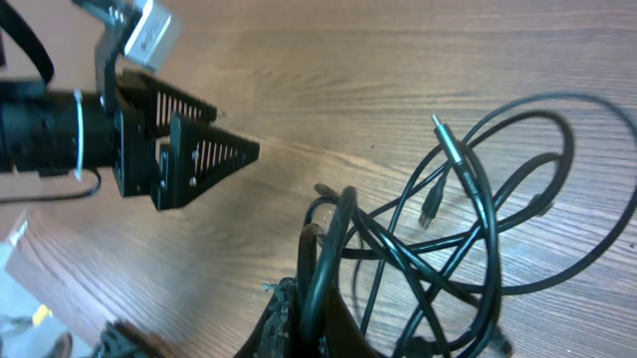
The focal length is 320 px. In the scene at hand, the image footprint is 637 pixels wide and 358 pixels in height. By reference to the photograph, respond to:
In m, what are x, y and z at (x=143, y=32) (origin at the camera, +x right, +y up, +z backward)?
(-0.110, 0.093, -0.206)

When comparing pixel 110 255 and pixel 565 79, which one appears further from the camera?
pixel 110 255

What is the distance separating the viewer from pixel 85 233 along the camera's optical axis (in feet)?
2.10

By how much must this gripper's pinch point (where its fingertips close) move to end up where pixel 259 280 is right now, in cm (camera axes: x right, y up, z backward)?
(-7.9, -11.1, -36.1)

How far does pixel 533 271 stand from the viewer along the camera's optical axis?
0.33 m

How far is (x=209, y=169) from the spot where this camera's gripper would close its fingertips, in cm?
17.0

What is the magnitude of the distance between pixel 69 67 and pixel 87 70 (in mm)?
35

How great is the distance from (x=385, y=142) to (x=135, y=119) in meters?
0.32

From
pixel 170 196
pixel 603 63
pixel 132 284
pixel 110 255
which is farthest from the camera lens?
pixel 110 255

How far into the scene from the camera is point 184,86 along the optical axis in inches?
25.60

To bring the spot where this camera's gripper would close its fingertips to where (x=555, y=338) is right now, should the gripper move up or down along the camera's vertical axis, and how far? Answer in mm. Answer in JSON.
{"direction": "down", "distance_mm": 122}

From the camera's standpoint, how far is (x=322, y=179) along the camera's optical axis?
463 millimetres

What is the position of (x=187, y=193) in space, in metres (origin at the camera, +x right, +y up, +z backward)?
(-0.091, -0.011, -0.230)

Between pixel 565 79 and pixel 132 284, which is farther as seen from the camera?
pixel 132 284

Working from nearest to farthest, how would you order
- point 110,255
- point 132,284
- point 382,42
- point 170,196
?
point 170,196 → point 382,42 → point 132,284 → point 110,255

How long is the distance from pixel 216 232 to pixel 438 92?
15.23 inches

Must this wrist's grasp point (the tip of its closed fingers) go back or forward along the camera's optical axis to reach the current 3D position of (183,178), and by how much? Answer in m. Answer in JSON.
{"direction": "forward", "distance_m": 0.125}

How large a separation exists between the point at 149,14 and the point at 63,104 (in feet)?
0.26

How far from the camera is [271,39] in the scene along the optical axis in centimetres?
59.1

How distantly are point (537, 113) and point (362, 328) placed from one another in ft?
1.07

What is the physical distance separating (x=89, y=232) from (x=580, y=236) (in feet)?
2.58

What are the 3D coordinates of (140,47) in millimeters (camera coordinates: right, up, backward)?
(-113, 85, -208)

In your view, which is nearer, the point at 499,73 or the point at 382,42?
the point at 499,73

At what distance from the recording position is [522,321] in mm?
324

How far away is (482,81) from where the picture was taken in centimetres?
41.4

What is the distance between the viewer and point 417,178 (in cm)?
41.0

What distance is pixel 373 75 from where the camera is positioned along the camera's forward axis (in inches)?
18.93
